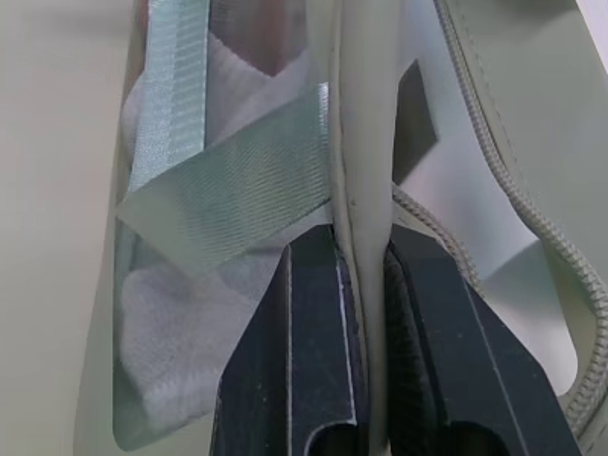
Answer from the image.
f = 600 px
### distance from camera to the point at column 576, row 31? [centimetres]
It's about 13.8 cm away.

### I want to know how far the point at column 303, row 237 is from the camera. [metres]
Depth: 0.083 m.

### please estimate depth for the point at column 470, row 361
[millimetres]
Somewhere near 64 mm.

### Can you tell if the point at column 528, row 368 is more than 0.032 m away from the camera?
Yep.

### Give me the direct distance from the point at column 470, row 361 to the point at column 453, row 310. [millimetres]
Roughly 7 mm in a straight line.

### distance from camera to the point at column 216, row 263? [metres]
Maybe 0.117 m.

